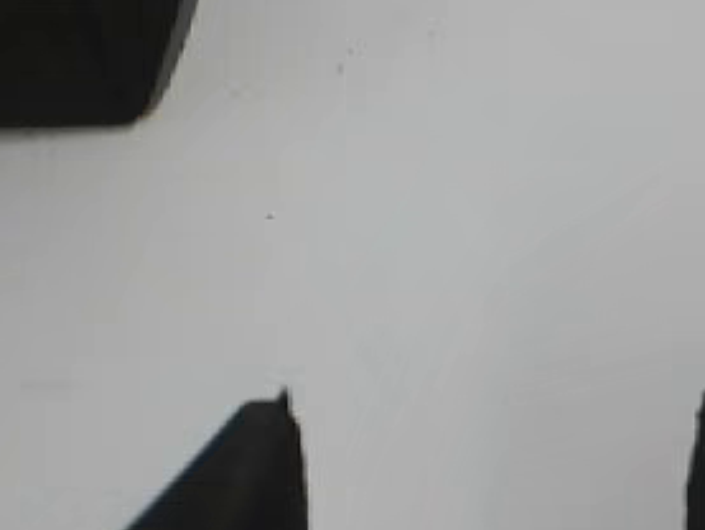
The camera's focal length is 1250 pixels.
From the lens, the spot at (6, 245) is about 40 centimetres away.
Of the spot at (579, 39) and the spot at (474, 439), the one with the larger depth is the spot at (579, 39).
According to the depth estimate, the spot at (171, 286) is 38 centimetres from the camera.
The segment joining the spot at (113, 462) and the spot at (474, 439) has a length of 10 centimetres.
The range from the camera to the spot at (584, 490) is 33 centimetres.
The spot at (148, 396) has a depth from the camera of 36 centimetres.
